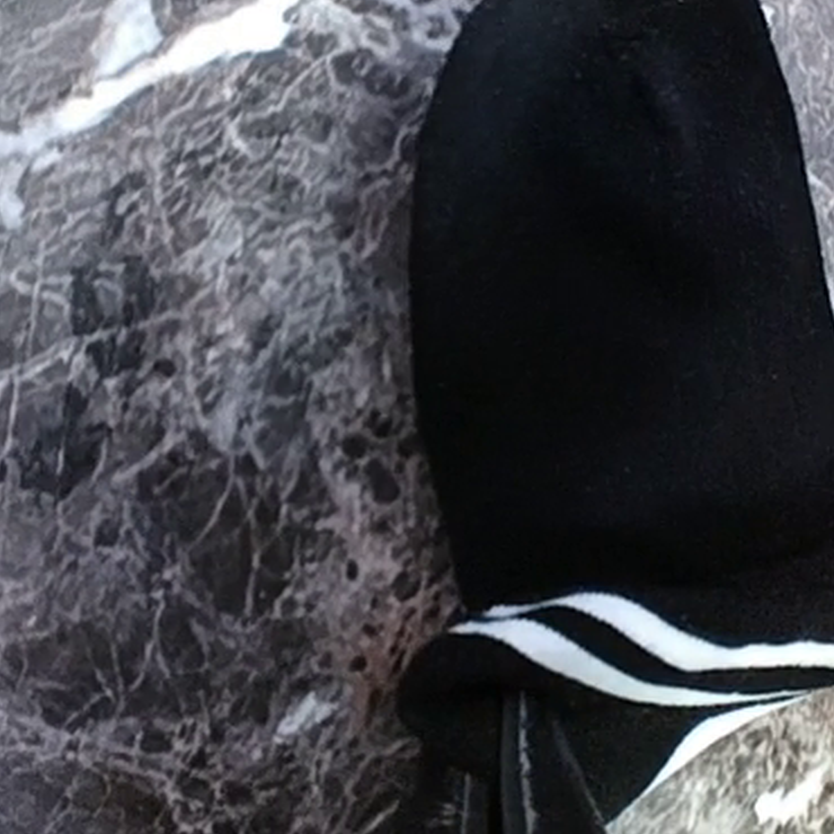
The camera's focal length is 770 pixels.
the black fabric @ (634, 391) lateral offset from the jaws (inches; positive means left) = -0.8
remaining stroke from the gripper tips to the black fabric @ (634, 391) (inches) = 1.3
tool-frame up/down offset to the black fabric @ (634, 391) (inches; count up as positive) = 1.3
